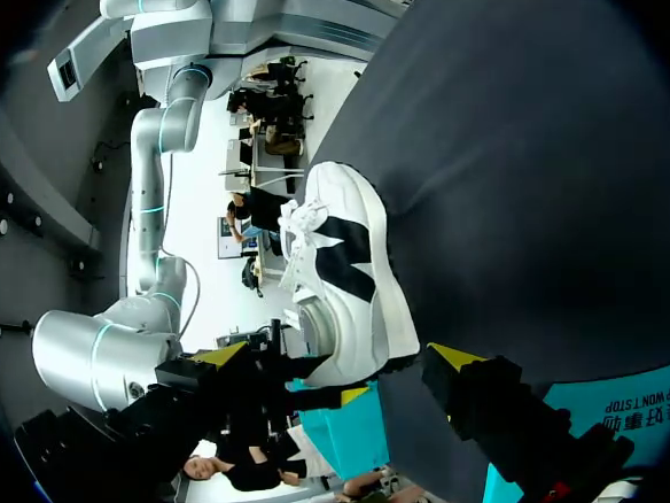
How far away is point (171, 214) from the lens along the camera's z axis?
9.548 ft

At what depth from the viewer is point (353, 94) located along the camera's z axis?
1.672ft

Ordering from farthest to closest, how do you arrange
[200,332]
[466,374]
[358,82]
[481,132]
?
[200,332]
[358,82]
[481,132]
[466,374]

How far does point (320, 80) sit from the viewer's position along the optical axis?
2.659 meters

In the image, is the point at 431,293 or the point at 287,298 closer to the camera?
the point at 431,293

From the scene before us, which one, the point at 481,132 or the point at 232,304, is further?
the point at 232,304

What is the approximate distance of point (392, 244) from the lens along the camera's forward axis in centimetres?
43.7

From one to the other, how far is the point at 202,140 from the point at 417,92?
4.167m

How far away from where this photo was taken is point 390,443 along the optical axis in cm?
44.6

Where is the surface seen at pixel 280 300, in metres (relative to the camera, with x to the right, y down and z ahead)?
(-0.738, 0.657, 3.181)

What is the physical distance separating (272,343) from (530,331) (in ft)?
0.929

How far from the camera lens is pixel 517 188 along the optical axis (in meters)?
0.209

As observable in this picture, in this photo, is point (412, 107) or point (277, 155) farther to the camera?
point (277, 155)

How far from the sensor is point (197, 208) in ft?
10.129

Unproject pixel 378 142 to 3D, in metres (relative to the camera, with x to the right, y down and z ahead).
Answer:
(0.086, -0.219, 0.449)

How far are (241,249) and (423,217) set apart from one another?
3100 mm

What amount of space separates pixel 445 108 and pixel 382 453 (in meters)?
0.738

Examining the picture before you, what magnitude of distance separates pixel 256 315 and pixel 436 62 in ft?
10.523

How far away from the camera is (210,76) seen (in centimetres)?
53.1

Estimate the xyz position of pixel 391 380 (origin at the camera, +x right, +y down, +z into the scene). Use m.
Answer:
(0.119, 0.273, 0.451)

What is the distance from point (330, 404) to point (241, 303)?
3.072 m

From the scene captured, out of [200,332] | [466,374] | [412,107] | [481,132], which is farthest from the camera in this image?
[200,332]

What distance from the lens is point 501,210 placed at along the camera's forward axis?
233 millimetres
